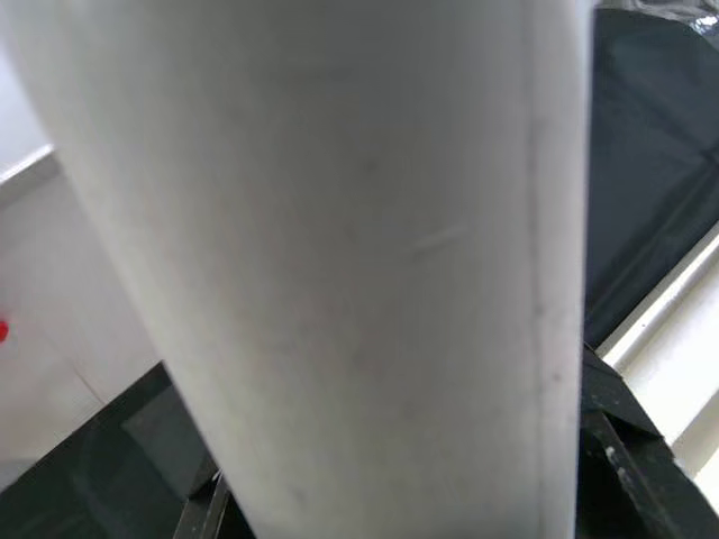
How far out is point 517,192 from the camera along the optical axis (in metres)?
0.06

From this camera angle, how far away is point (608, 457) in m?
0.06

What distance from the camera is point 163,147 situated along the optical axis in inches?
1.79

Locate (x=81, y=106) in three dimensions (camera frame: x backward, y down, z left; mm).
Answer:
(-47, -16, 29)

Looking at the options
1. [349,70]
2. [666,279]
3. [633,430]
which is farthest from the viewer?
[666,279]

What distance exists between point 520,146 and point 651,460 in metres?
0.05

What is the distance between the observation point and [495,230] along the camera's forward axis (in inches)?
2.10

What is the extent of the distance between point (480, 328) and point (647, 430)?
0.03 metres

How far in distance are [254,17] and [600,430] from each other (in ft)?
0.22

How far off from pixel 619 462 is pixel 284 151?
0.06m

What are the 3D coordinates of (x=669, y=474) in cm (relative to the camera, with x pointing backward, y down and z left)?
(-6.2, 2.9, -4.2)

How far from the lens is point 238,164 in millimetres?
45

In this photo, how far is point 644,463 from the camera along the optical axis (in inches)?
2.46

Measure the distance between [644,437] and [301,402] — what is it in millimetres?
50

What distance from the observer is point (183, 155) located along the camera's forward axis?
0.149ft

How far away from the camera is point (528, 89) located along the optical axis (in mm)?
60

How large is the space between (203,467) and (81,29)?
0.06 meters

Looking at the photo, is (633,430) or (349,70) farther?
(633,430)

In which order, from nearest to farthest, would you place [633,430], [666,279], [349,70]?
1. [349,70]
2. [633,430]
3. [666,279]

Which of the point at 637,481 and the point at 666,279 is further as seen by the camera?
the point at 666,279

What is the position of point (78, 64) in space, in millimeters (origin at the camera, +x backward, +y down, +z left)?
(-44, -20, 28)

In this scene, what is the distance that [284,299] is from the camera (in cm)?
5.0

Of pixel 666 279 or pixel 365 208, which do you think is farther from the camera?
pixel 666 279
